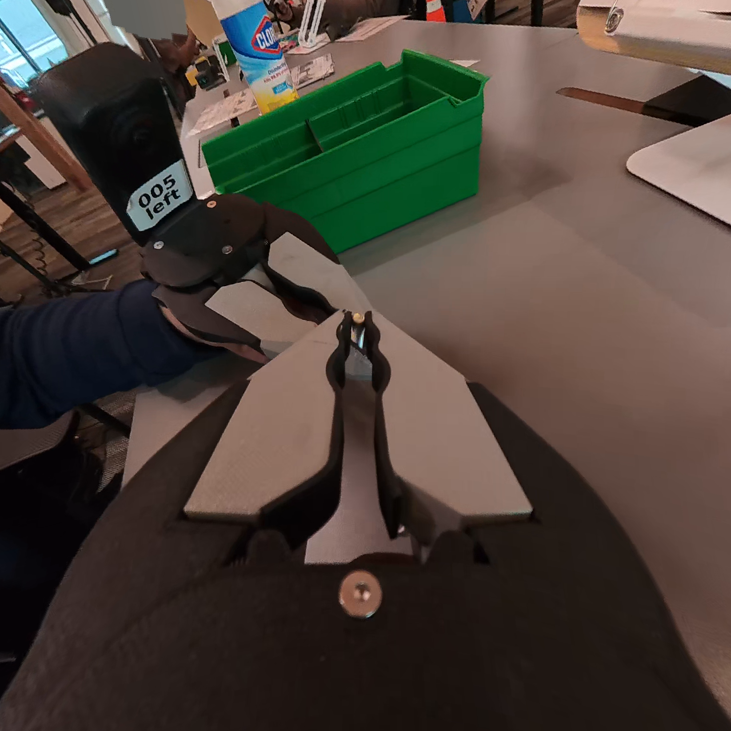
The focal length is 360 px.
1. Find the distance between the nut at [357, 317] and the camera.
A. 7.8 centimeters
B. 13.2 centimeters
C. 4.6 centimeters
B.
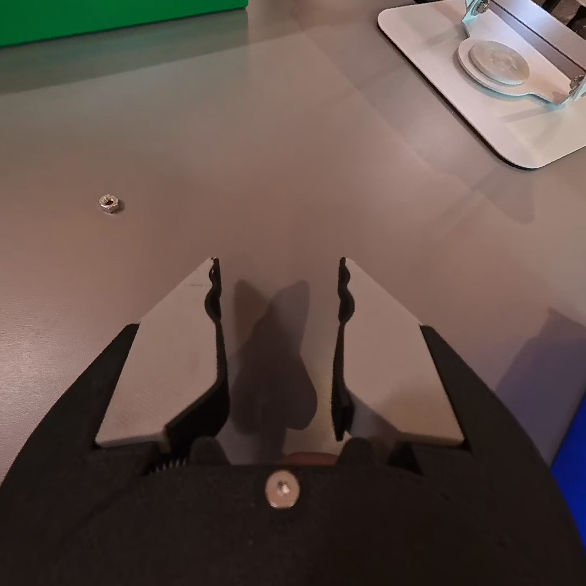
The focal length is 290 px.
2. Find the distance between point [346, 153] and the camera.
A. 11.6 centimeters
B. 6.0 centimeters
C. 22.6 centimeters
C.
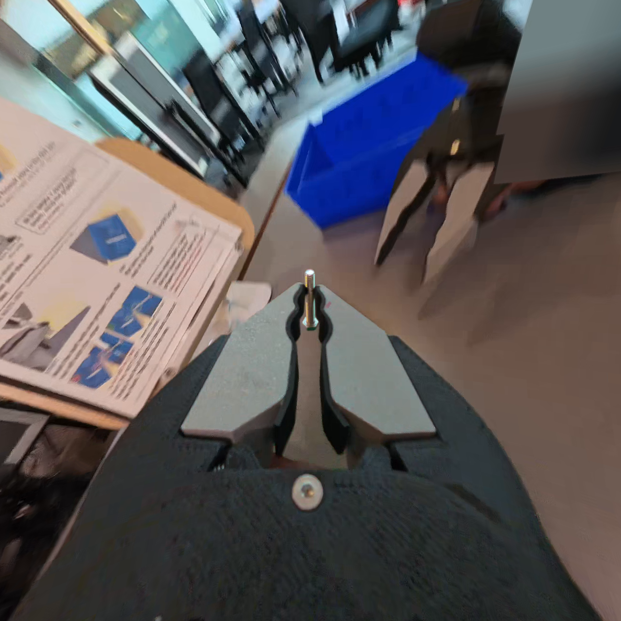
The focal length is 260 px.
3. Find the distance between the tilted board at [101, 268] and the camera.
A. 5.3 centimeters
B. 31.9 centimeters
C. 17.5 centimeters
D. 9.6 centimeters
B.
